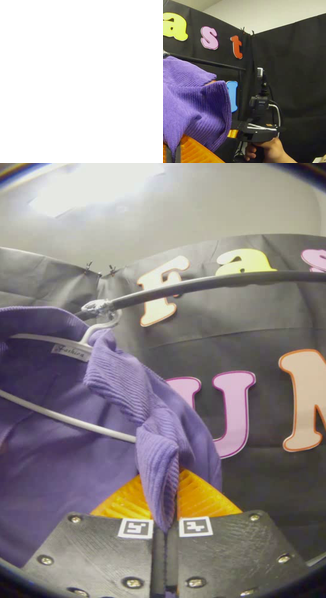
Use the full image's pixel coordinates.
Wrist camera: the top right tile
- the point at (175, 113) vs the point at (288, 86) nearer camera: The point at (175, 113)
- the point at (221, 24) vs the point at (165, 30) nearer camera: The point at (165, 30)
- the point at (237, 1) vs the point at (185, 100) nearer camera: The point at (185, 100)
